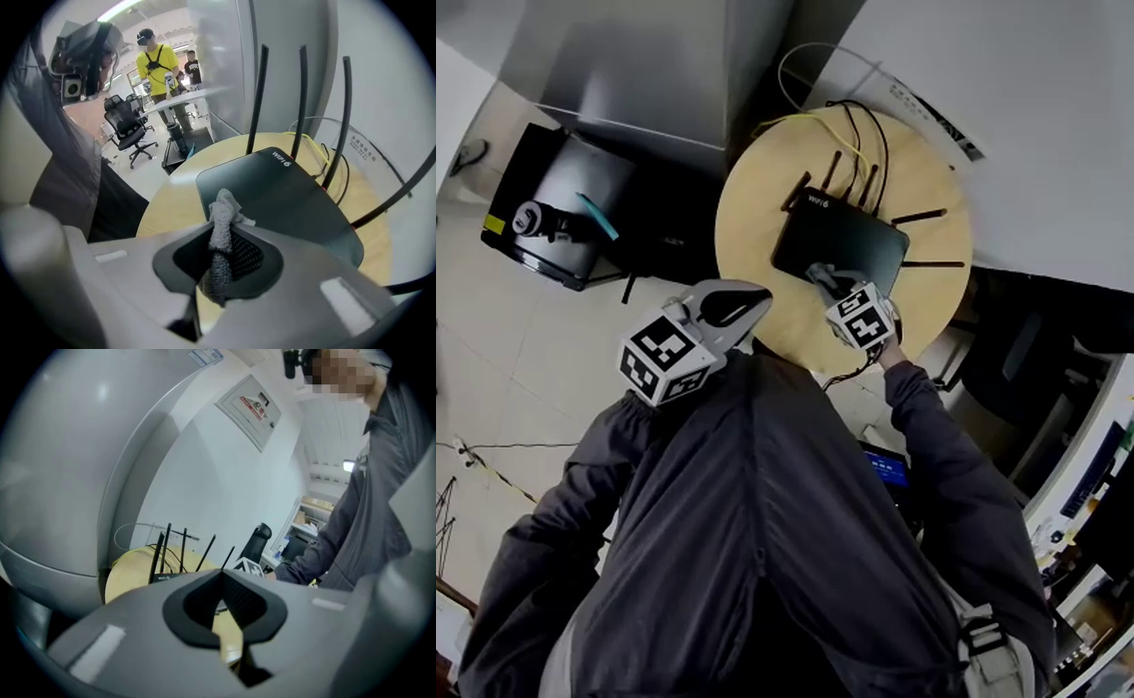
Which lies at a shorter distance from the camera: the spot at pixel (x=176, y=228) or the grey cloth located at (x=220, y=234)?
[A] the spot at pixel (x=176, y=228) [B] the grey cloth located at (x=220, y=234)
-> B
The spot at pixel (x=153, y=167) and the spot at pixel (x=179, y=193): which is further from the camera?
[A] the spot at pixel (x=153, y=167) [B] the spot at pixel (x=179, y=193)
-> A
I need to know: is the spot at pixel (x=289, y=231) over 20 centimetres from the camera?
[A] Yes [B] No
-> B
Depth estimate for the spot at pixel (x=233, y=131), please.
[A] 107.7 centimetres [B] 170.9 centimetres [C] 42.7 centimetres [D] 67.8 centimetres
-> C
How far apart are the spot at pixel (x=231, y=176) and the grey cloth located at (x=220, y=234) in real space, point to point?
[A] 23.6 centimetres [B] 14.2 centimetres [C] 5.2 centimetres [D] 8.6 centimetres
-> D
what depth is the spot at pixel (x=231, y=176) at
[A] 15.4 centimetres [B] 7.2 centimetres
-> A
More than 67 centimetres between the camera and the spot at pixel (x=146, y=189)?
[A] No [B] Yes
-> B
